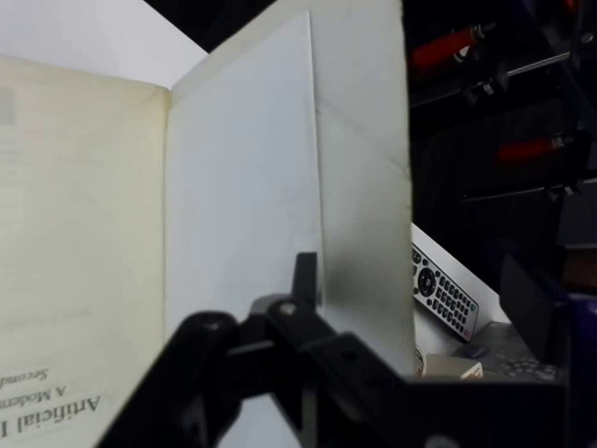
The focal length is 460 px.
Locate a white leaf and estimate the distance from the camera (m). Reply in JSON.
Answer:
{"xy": [240, 174], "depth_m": 0.223}

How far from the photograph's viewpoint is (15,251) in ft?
0.774

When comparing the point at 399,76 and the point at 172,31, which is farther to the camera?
the point at 172,31

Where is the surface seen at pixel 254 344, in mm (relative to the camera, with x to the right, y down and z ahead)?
(-11, 30, 116)

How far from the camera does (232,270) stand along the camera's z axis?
22.5cm

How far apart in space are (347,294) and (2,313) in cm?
17.3

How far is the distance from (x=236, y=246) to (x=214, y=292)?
3.1cm

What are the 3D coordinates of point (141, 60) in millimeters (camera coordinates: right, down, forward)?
(-98, -103, 294)

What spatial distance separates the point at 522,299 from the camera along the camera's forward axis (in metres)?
0.143

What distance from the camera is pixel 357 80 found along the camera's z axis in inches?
6.58

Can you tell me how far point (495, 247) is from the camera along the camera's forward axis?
202.4 cm

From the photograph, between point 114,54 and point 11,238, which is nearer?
point 11,238

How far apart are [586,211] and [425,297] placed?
2.739 metres

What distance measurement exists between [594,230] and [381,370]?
9.904 ft

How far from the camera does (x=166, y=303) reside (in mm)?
281

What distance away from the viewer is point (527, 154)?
0.641m

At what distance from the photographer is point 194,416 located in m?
0.088

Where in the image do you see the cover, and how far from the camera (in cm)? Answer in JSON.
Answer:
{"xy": [364, 156], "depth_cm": 16.4}

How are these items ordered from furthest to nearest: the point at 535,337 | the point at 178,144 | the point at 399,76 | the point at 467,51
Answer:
the point at 467,51
the point at 178,144
the point at 399,76
the point at 535,337
